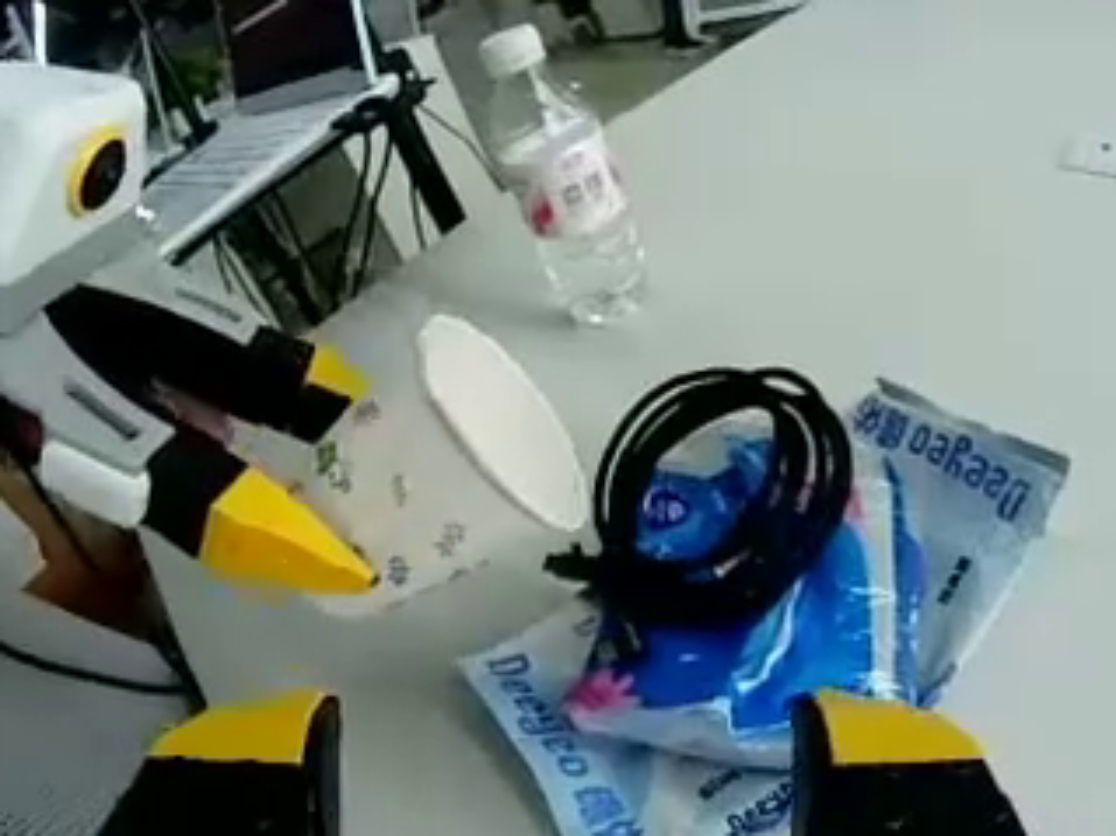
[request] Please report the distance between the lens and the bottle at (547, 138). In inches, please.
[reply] 14.6 in
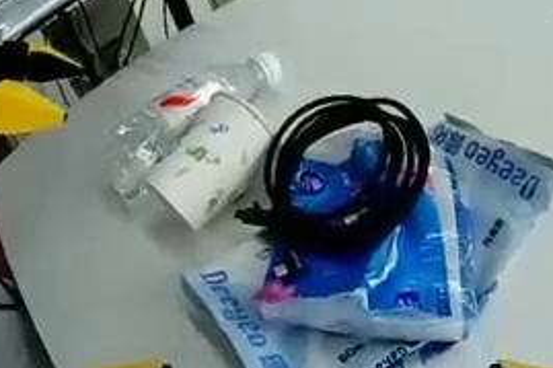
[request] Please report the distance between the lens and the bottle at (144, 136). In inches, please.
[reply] 12.5 in
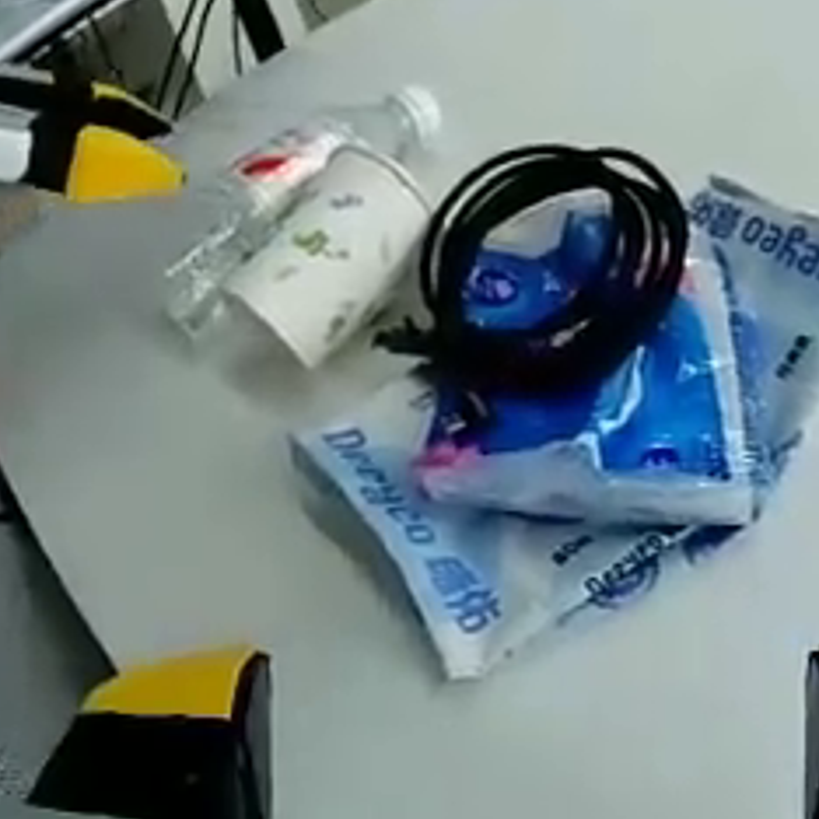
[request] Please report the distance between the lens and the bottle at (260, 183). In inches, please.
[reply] 12.8 in
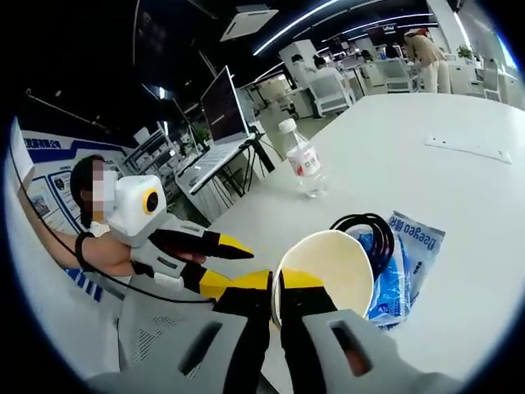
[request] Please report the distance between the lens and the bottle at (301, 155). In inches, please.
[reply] 12.7 in
